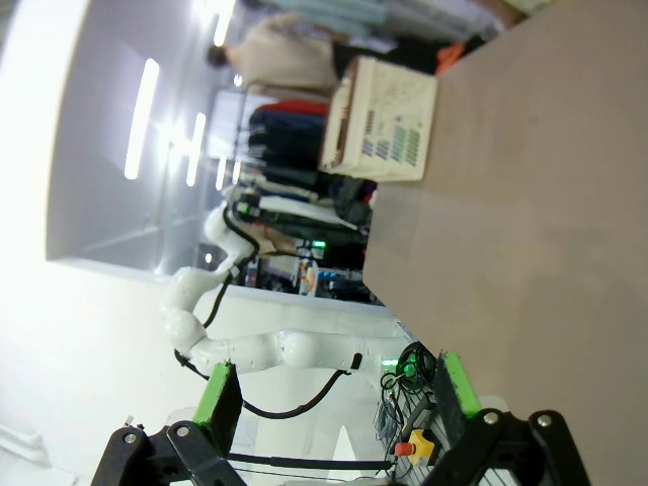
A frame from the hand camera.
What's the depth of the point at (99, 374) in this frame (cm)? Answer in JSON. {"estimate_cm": 172}
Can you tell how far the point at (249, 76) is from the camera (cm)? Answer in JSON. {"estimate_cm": 229}
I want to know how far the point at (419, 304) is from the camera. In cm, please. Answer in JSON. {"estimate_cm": 74}
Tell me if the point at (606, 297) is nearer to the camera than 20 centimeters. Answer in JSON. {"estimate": false}
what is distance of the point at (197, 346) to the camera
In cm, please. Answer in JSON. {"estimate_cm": 93}
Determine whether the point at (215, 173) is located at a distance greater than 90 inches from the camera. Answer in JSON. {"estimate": true}
